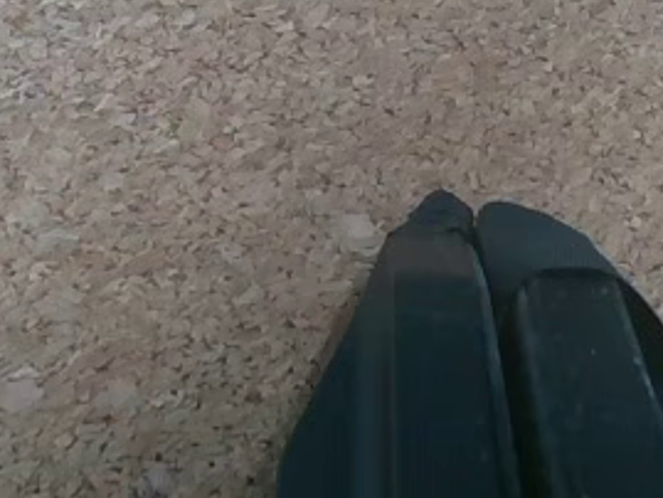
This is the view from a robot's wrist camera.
### What's the camera depth reading for the spot at (582, 181) in millimetres? No need to be exact. Just the number.
110

### Estimate depth: the spot at (225, 168). (Unit: millimetres) No need to be exact. Just the number.
109

### Given the spot at (343, 20) and the spot at (237, 432), return the one closer to the camera.
spot at (237, 432)

### distance from camera to the spot at (134, 284) in millimetres? No need to be exact. Just the number.
102

